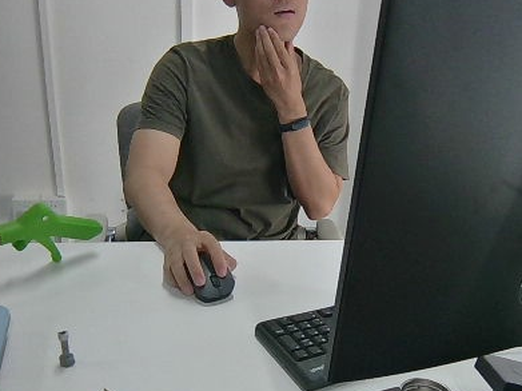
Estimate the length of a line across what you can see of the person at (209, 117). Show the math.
True size ≈ 45.2 cm
Edge pixels: (134, 117), (347, 117)
Apparent size = 347 − 134 = 213 px
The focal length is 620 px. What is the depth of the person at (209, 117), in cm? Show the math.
Depth = focal length × true size / apparent size = 620 × 45.2 / 213 = 131.6 cm
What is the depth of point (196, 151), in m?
1.272
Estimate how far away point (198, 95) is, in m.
1.251
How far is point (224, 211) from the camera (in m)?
1.322
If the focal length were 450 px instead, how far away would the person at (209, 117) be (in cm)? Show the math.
Depth = focal length × true size / apparent size = 450 × 45.2 / 213 = 95.5 cm
